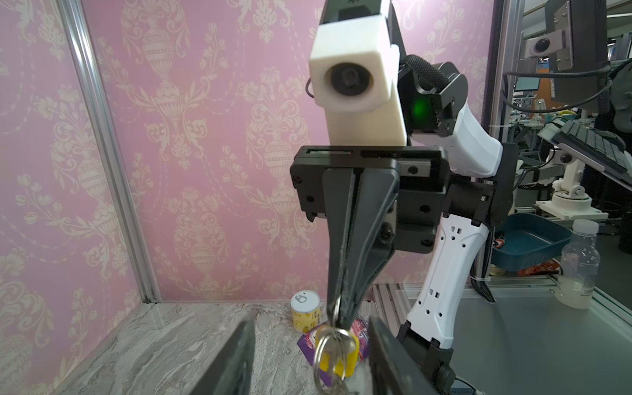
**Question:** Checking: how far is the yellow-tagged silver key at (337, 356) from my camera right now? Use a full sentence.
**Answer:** The yellow-tagged silver key at (337, 356) sits 12.5 cm from the camera.

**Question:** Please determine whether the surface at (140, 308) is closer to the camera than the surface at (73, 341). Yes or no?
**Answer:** No

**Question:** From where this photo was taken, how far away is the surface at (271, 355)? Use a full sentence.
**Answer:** The surface at (271, 355) is at a depth of 57.3 cm.

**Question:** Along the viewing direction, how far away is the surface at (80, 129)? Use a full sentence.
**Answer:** The camera depth at the surface at (80, 129) is 61.0 cm.

